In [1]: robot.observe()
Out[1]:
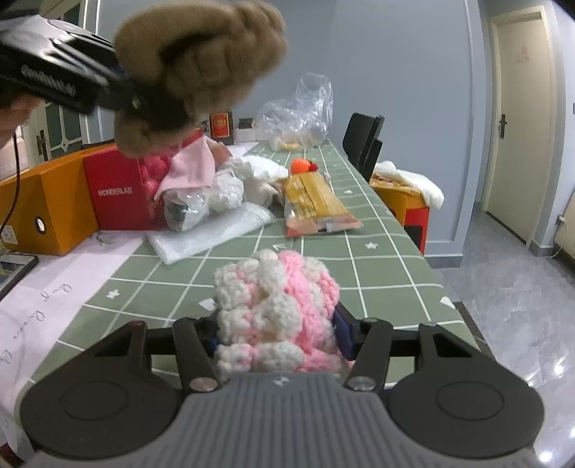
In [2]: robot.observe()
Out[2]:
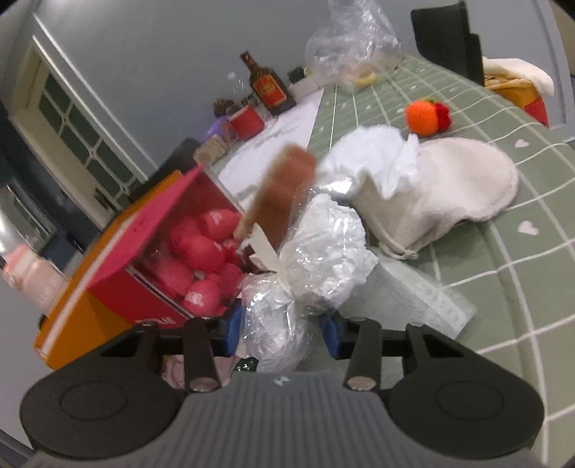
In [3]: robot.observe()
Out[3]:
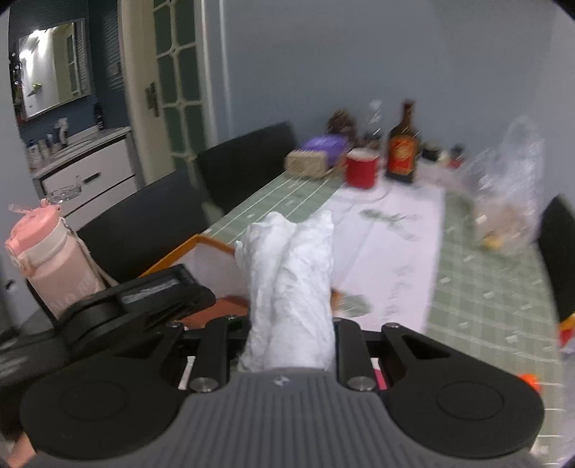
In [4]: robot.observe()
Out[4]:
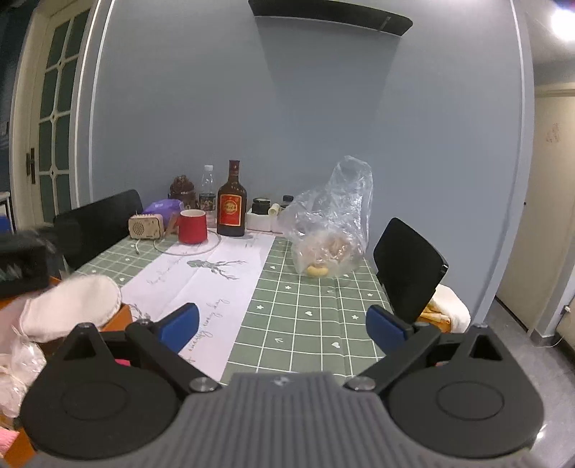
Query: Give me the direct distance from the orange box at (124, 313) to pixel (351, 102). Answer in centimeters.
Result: Going straight from the orange box at (124, 313) to pixel (351, 102) covers 95.6 cm.
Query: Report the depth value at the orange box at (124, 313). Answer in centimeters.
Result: The camera sees the orange box at (124, 313) at a depth of 27.9 cm.
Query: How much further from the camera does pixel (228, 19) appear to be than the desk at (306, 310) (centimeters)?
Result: Taking the desk at (306, 310) as the reference, pixel (228, 19) is farther away by 22.5 cm.
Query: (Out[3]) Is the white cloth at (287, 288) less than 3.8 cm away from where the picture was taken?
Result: no
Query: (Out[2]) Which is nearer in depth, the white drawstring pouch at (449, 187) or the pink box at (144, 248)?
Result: In the comparison between the white drawstring pouch at (449, 187) and the pink box at (144, 248), the closer to the camera is the pink box.
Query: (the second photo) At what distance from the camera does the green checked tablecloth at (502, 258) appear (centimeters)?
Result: From the lens, the green checked tablecloth at (502, 258) is about 12.5 cm away.
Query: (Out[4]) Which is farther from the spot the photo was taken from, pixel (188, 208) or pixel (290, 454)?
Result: Of the two, pixel (188, 208) and pixel (290, 454), the farther is pixel (188, 208).
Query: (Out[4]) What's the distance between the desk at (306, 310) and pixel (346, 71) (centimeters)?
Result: The distance of the desk at (306, 310) from pixel (346, 71) is about 84.8 cm.
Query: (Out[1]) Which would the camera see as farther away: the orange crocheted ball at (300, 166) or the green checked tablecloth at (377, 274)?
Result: Depth comparison of the orange crocheted ball at (300, 166) and the green checked tablecloth at (377, 274): the farther is the orange crocheted ball.
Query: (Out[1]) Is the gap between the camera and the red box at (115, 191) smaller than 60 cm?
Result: yes
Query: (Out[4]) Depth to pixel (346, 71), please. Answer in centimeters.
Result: The camera sees pixel (346, 71) at a depth of 83.4 cm.
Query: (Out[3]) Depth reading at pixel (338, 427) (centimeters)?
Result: Pixel (338, 427) lies at roughly 4.2 cm from the camera.
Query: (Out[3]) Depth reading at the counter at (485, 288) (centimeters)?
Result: The image puts the counter at (485, 288) at a depth of 40.4 cm.
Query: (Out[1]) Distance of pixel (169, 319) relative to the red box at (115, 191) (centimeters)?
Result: The direct distance between the red box at (115, 191) and pixel (169, 319) works out to 25.6 cm.
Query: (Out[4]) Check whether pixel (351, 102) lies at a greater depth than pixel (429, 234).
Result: no
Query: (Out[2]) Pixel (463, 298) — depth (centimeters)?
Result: Pixel (463, 298) is at a depth of 12.9 cm.
